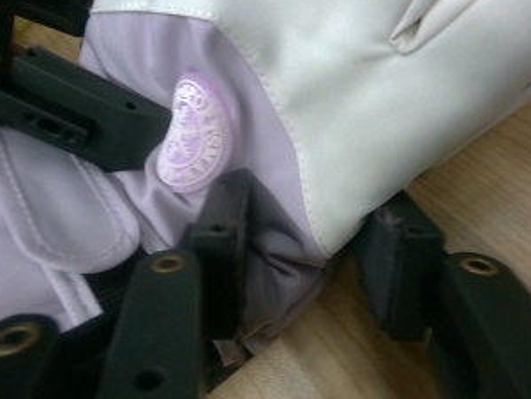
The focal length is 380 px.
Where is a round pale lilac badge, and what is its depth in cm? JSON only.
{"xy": [196, 147], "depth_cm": 8.8}
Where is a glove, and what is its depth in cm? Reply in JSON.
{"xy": [329, 78], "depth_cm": 7.9}
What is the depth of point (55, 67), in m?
0.083
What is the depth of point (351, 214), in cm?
8.4
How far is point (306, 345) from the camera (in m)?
0.107
